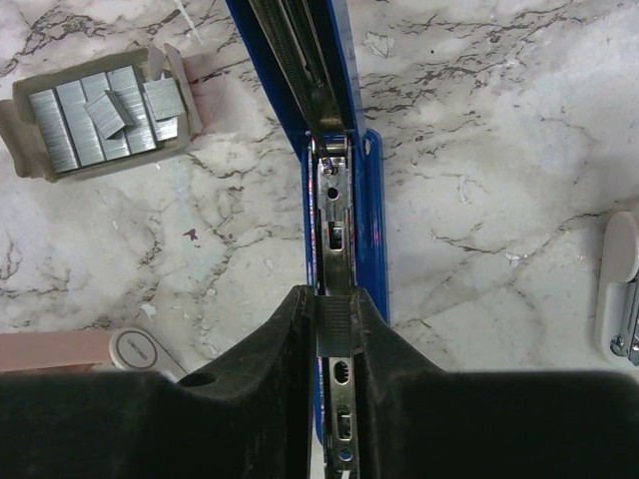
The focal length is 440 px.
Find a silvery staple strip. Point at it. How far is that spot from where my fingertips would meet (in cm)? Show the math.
Where the fingertips would meet: at (333, 296), depth: about 14.9 cm
Silvery staple strip: at (45, 102), depth: about 18.5 cm
Forward = object depth - fingertip depth = 18.5 - 14.9 = 3.6 cm
Right of the fingertips: about -12.6 cm
Down from the fingertips: about -7.9 cm
Total distance = sqrt(forward^2 + right^2 + down^2) = sqrt(3.6^2 + (-12.6)^2 + (-7.9)^2) = 15.3 cm
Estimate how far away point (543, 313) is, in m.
0.18
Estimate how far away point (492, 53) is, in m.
0.16
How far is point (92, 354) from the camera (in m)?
0.18
